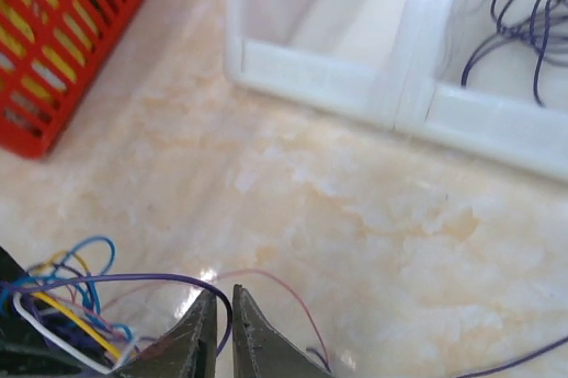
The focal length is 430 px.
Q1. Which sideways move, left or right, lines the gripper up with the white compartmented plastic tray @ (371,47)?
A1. right

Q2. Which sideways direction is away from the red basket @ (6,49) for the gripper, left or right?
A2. right

